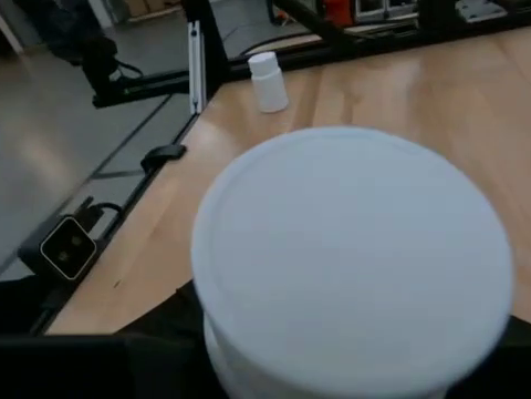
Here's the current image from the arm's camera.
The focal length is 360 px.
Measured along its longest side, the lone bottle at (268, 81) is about 2.9 inches.
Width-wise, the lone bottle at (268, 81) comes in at 1.5 inches.
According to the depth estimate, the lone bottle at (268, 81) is 18.0 inches from the camera.
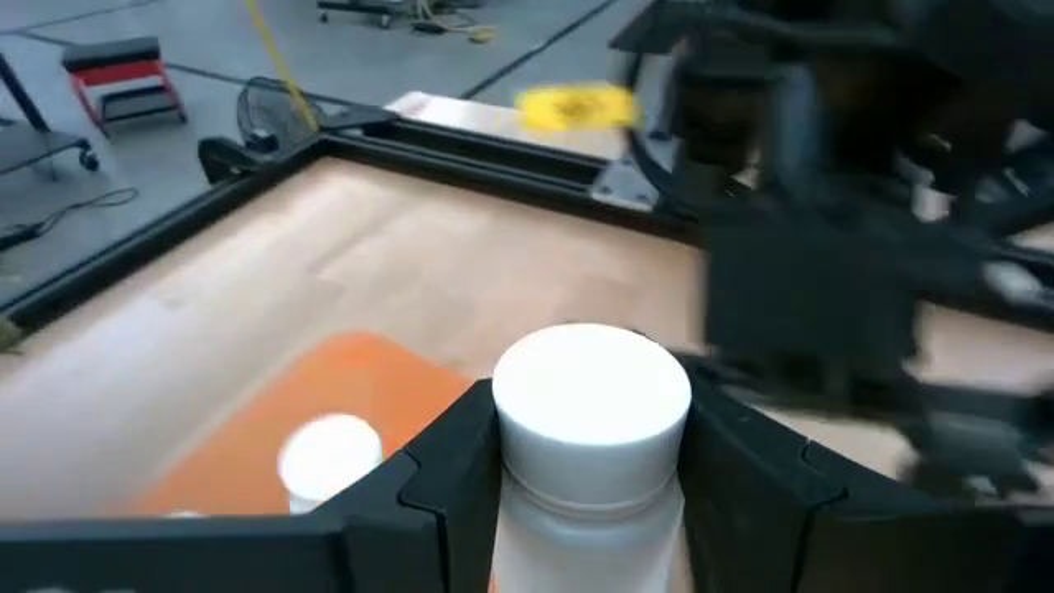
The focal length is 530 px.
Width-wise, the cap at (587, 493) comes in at 1.2 inches.
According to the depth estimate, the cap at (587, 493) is 3.4 inches from the camera.
